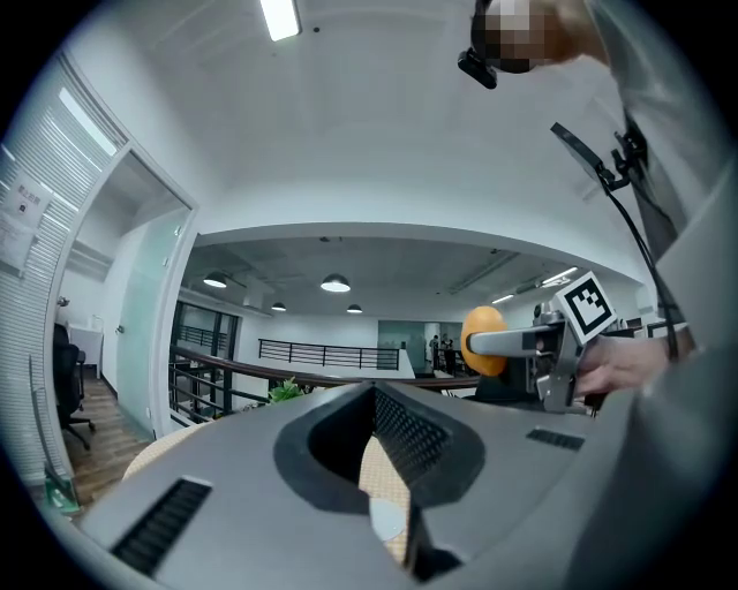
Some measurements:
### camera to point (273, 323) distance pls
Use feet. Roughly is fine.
The distance from the camera to point (273, 323) is 23 ft.

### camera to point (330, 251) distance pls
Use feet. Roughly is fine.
The distance from the camera to point (330, 251) is 14 ft.

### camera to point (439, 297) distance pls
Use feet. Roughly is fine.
The distance from the camera to point (439, 297) is 23 ft.

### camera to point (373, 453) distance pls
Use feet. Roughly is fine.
The distance from the camera to point (373, 453) is 2 ft.

